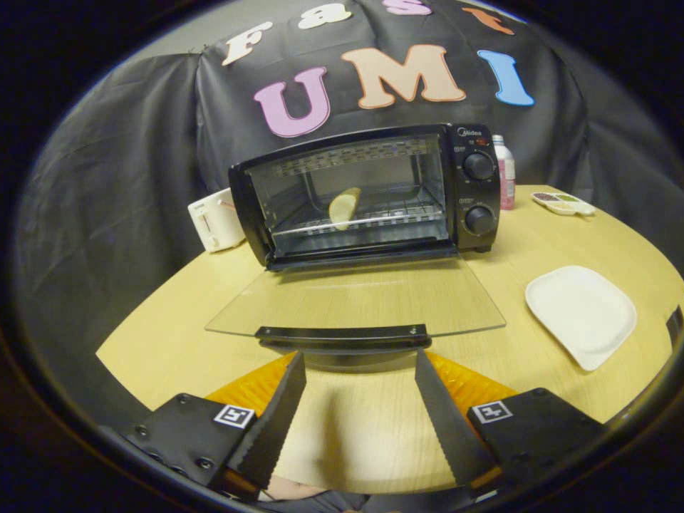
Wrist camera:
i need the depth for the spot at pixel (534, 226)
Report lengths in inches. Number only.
13.8
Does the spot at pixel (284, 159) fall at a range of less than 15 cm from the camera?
No.
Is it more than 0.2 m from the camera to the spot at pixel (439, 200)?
Yes.
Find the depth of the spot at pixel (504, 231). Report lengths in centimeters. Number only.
36.1
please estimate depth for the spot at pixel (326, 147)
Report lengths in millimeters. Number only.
260
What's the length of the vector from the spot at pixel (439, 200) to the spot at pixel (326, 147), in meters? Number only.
0.173
